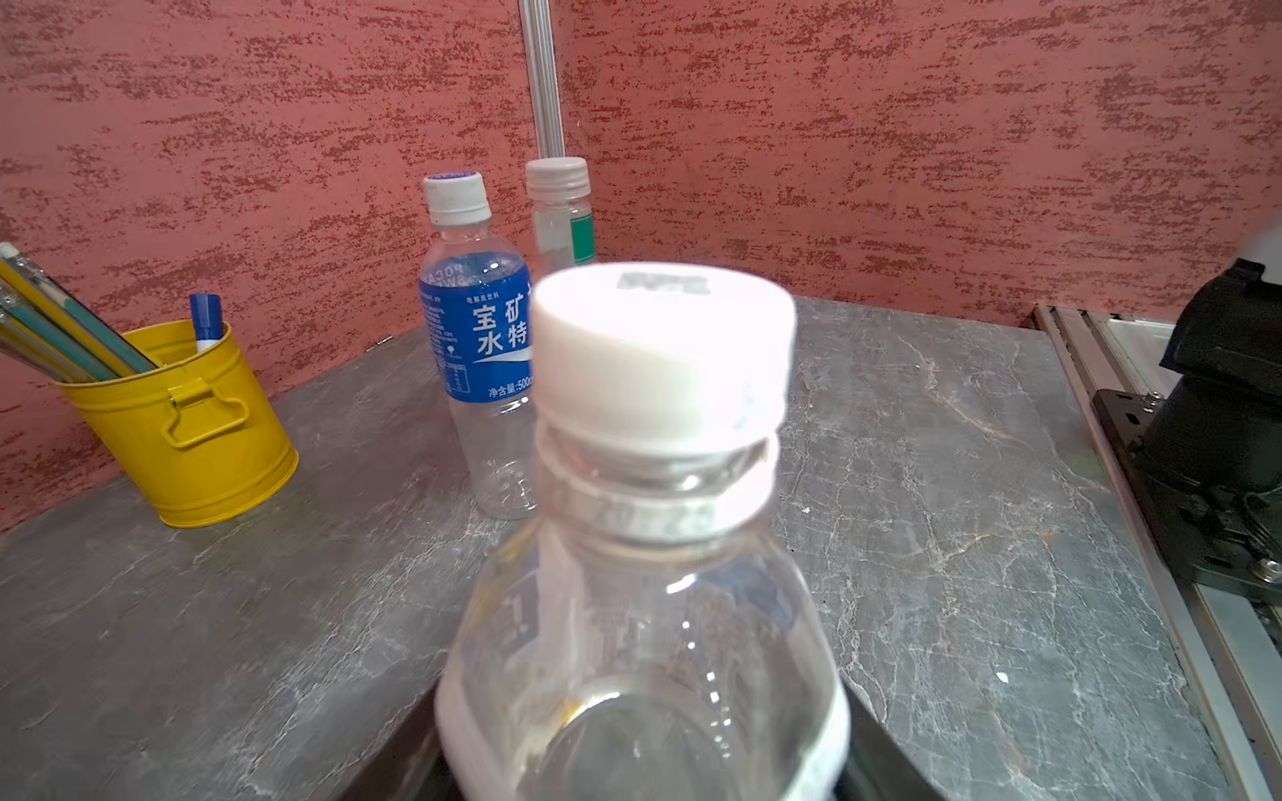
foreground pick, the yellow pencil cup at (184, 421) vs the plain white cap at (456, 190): the plain white cap
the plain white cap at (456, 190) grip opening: 1.1 in
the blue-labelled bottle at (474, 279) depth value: 9.5 in
